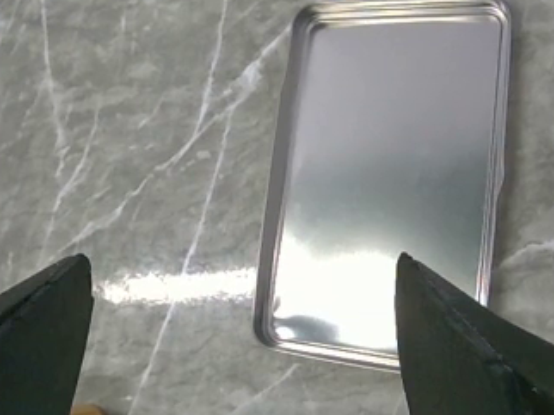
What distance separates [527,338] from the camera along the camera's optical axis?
0.099m

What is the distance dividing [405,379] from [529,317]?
211 millimetres

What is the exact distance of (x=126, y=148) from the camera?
426 millimetres

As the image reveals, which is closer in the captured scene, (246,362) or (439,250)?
(439,250)

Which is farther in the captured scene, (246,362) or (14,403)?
(246,362)

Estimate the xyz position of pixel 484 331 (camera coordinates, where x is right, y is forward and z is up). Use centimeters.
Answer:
(3.0, 9.9, -1.8)

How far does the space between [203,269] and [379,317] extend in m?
0.106

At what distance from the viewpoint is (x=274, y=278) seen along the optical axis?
373 mm

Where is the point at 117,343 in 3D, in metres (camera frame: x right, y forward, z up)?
(-0.095, 0.404, -0.081)

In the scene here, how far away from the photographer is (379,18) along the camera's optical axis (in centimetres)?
37.6

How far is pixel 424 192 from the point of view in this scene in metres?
0.350

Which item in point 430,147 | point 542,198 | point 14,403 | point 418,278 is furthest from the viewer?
point 430,147

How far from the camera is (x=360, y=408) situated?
34.5 cm

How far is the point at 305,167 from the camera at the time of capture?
0.378 m

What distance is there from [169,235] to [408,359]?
0.286 metres

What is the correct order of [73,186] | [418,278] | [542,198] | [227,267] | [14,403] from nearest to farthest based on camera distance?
[14,403] → [418,278] → [542,198] → [227,267] → [73,186]

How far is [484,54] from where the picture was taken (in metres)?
0.351

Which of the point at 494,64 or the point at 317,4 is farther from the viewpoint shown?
the point at 317,4

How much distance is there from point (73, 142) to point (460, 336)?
0.386 meters

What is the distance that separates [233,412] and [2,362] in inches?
11.27

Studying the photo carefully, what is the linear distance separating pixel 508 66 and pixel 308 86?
0.356 feet

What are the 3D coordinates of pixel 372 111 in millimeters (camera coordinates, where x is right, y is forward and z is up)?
(52, 369, 53)

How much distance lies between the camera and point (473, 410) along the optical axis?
0.298ft
